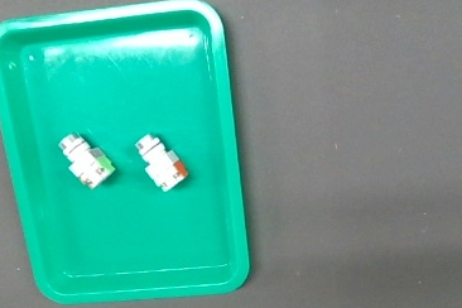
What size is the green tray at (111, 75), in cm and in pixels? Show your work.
Physical size ~ 33.3 cm
Edges: (100, 8), (135, 298)
Size in pixels = sqrt((135 - 100)**2 + (298 - 8)**2) = 292 px
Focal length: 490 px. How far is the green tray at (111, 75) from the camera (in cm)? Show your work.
Distance from the camera = focal length * physical size / size in pixels = 490 * 33.3 / 292 = 55.9 cm
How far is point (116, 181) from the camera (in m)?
0.585
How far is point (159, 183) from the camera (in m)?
0.546
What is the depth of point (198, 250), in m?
0.601
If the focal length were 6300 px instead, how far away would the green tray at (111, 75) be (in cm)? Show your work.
Distance from the camera = focal length * physical size / size in pixels = 6300 * 33.3 / 292 = 718.5 cm
